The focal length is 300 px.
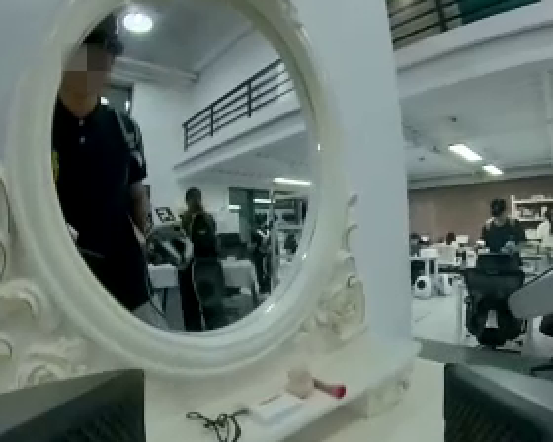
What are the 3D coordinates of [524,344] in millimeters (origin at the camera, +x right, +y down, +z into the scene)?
(2289, 1154, 2135)

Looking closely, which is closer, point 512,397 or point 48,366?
point 512,397

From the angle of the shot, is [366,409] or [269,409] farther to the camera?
[366,409]

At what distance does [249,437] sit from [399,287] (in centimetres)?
65.0

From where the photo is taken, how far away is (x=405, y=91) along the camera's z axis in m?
2.84

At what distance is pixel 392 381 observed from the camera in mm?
490

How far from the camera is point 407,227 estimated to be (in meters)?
0.90

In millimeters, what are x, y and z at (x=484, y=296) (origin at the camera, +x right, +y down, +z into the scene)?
(1890, 695, 2314)

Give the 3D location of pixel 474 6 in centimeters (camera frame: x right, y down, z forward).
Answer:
(187.3, -209.9, 217.5)

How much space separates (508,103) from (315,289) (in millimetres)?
3741

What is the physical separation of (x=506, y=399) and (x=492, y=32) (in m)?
3.16

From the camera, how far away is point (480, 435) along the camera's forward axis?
0.239 ft

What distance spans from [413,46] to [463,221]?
11.013ft

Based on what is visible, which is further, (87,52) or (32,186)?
(87,52)

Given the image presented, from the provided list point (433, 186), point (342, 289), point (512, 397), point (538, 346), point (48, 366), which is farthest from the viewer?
point (433, 186)

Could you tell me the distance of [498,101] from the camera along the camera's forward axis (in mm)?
2780

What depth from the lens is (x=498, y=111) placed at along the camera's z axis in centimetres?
304.7

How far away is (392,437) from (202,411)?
31.3 centimetres

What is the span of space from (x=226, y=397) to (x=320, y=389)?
0.15 meters

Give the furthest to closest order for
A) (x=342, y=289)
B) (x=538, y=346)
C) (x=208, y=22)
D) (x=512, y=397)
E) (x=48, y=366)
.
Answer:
1. (x=538, y=346)
2. (x=342, y=289)
3. (x=208, y=22)
4. (x=48, y=366)
5. (x=512, y=397)

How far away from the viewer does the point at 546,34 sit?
1.71 meters

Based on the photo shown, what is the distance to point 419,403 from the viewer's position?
49.4cm

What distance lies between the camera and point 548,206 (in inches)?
155.63
